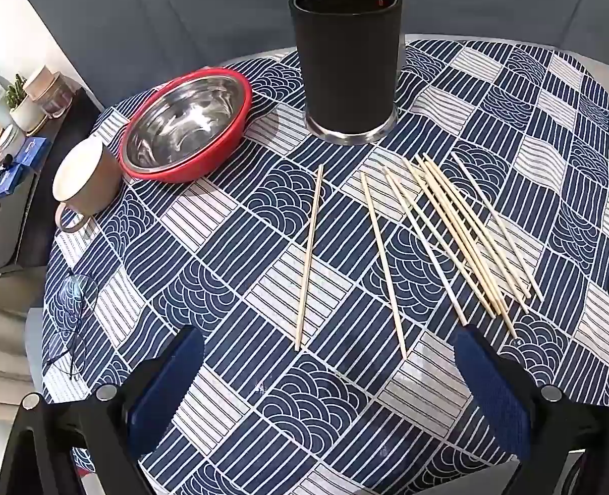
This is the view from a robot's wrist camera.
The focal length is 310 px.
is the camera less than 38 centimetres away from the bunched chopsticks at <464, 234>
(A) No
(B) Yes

B

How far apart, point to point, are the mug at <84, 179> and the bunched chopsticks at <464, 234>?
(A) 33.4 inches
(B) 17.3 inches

B

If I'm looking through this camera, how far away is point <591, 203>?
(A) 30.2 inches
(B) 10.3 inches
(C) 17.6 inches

B

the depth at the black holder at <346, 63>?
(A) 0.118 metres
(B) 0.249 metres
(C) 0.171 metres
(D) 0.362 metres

B

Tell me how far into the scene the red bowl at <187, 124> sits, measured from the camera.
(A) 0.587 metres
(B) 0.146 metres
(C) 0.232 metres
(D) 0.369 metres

D

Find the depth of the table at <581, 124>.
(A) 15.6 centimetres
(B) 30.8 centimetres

B

